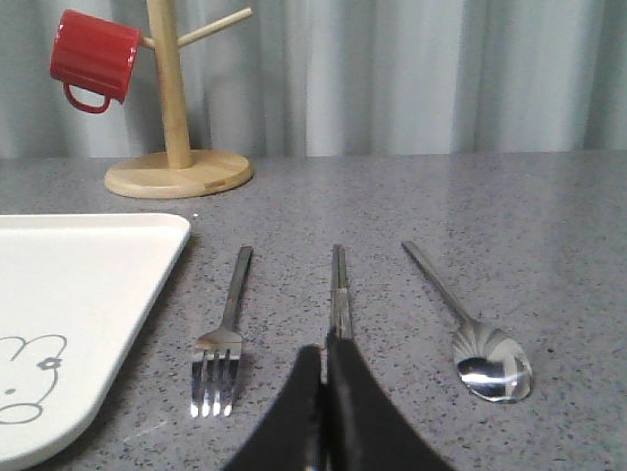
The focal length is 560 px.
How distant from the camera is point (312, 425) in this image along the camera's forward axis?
0.272ft

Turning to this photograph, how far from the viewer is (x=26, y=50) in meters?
0.65

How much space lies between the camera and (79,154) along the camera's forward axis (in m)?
0.69

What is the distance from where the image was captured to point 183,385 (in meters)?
0.27

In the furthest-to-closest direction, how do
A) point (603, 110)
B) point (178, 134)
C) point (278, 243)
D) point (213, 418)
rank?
1. point (603, 110)
2. point (178, 134)
3. point (278, 243)
4. point (213, 418)

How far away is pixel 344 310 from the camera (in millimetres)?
334

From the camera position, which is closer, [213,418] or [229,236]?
[213,418]

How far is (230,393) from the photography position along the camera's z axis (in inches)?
10.15

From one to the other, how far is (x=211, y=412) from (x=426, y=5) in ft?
1.68

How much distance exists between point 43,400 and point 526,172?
0.51m

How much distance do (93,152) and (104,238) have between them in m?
0.29

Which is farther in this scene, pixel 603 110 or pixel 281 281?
pixel 603 110

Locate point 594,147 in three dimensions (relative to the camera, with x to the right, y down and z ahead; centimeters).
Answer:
(34.2, -10.7, 67.9)

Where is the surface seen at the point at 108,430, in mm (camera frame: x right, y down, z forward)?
(-89, 85, 245)

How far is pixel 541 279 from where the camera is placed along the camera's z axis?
0.37m

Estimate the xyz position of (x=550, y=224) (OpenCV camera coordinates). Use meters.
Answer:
(0.194, -0.009, 0.456)

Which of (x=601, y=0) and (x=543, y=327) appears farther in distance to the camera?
(x=601, y=0)

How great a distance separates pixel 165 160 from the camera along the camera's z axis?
2.005ft

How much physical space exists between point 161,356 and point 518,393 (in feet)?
0.59

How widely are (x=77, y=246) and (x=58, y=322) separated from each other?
0.364ft

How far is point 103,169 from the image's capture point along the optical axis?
0.62m

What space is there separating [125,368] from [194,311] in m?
0.06

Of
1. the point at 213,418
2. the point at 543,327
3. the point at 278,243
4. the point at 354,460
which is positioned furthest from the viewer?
the point at 278,243
